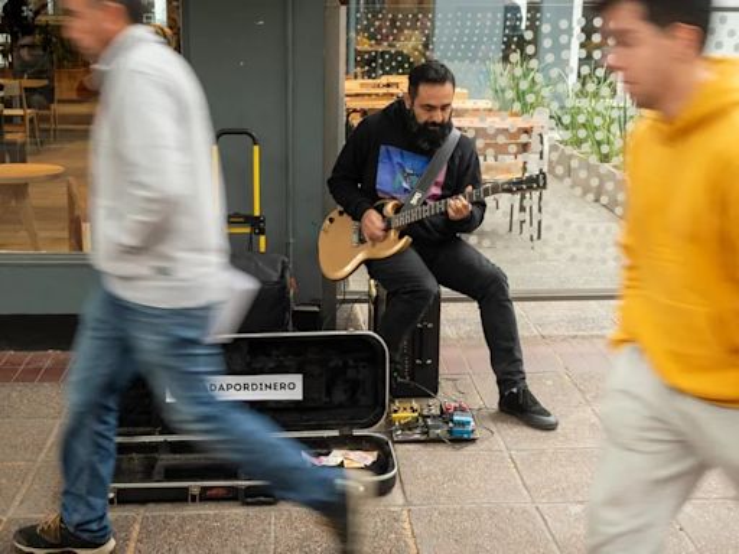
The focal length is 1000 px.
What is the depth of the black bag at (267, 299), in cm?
416.4
